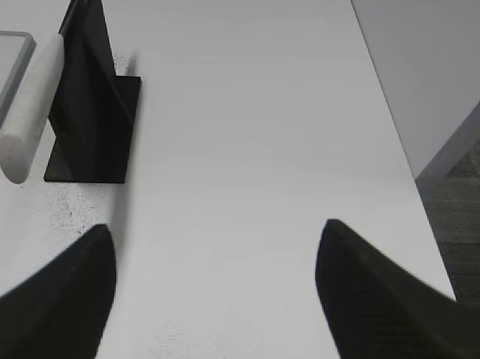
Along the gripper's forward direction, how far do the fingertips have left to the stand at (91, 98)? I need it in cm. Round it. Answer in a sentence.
The along-axis distance from the fingertips to the stand at (91, 98) works out to 27 cm.
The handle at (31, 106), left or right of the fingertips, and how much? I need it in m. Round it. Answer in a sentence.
In the left-right direction, the handle at (31, 106) is displaced from the claw by 0.12 m left.
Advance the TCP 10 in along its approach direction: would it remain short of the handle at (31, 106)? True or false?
false
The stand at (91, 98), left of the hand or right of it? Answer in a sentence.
Compared with the jaws, the stand at (91, 98) is off to the left.
